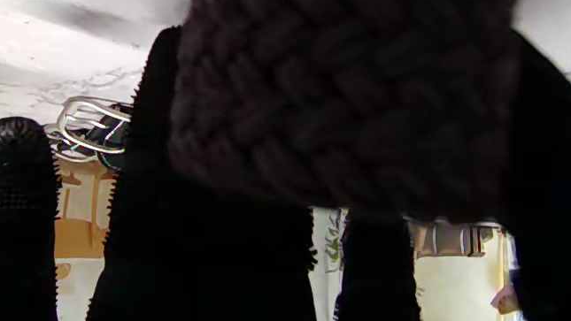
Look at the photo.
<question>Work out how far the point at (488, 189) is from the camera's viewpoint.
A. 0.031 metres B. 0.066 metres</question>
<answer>B.</answer>
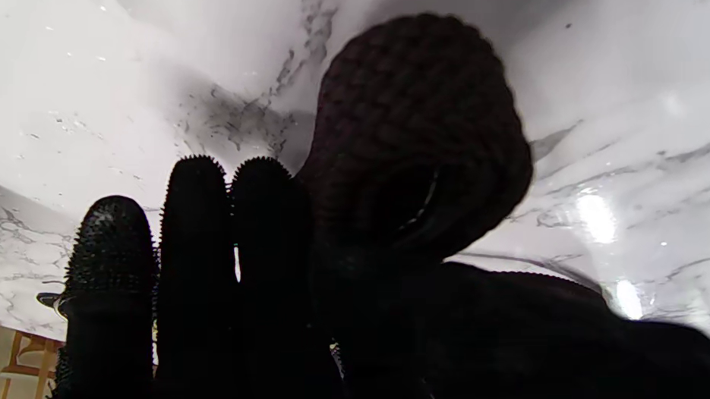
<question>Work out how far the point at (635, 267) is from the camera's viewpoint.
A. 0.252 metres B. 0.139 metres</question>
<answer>A.</answer>
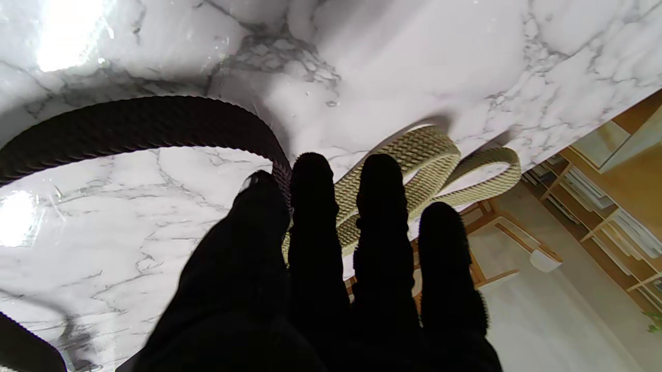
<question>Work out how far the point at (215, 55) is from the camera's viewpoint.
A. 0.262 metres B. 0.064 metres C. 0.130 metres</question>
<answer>C.</answer>
